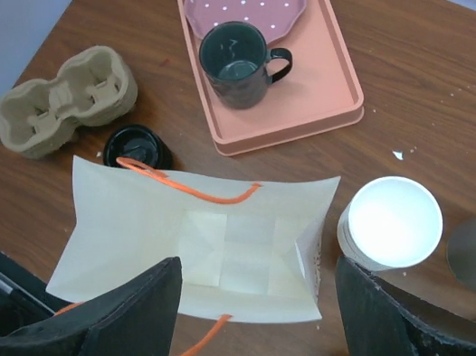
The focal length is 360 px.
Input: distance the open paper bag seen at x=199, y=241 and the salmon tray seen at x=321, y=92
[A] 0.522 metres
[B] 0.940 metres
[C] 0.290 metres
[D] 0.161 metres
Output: [C]
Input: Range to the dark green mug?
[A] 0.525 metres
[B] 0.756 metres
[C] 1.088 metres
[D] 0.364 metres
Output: [A]
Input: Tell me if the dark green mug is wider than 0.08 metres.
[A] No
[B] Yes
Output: [B]
